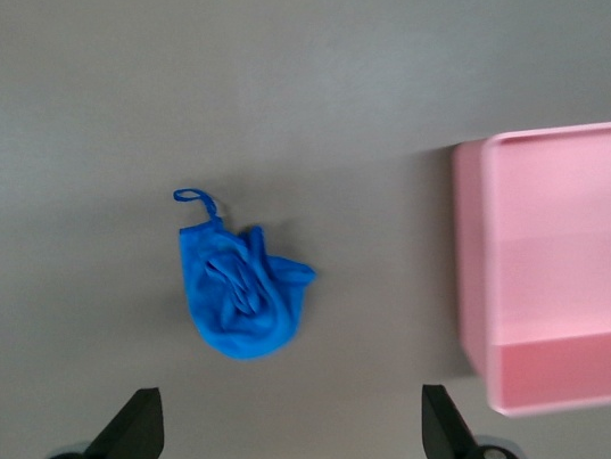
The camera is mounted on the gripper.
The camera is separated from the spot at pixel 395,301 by 17.8 inches.
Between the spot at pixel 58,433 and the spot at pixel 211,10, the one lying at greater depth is the spot at pixel 58,433.
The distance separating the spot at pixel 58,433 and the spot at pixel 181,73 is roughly 15.9 inches.
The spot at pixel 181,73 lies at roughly 15.9 inches from the camera.
